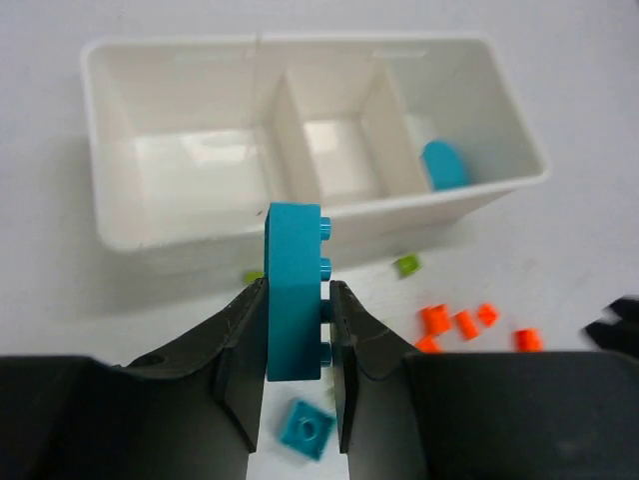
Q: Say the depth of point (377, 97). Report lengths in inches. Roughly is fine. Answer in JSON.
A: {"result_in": 14}
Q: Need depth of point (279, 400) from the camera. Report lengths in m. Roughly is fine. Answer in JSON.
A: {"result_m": 0.29}
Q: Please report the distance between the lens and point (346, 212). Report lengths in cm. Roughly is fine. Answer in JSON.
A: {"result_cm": 24}
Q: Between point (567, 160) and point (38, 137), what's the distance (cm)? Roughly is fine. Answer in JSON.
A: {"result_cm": 52}
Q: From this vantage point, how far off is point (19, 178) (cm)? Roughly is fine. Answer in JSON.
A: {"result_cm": 29}
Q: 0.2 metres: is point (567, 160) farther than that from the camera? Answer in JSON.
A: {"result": true}
